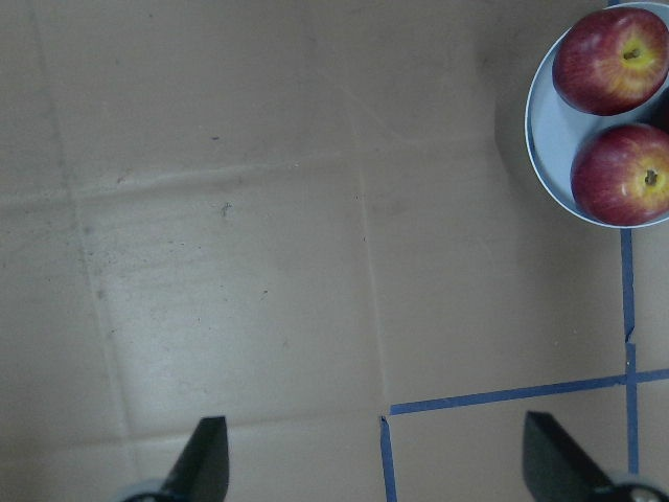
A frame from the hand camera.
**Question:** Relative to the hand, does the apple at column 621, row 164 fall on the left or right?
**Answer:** right

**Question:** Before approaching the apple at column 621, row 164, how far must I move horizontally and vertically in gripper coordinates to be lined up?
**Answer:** 201 mm right and 104 mm up

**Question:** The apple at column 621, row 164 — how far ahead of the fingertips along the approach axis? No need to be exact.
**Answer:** 212 mm

